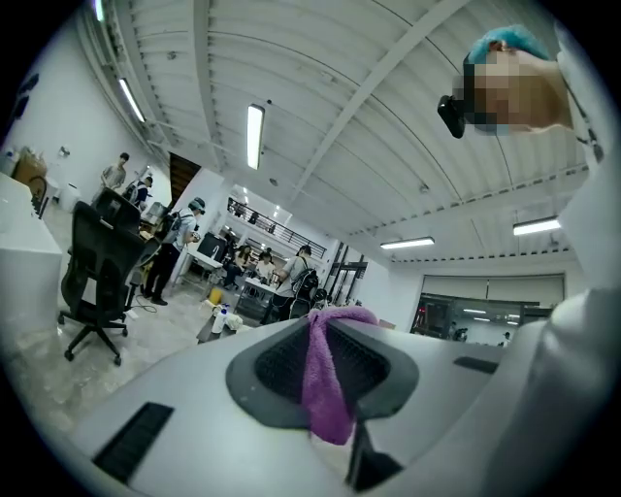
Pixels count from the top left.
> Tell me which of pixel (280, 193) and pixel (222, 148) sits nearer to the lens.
pixel (222, 148)
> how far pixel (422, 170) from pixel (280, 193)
286 cm
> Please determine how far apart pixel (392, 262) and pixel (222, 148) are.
544 cm
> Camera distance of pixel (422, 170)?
142 cm
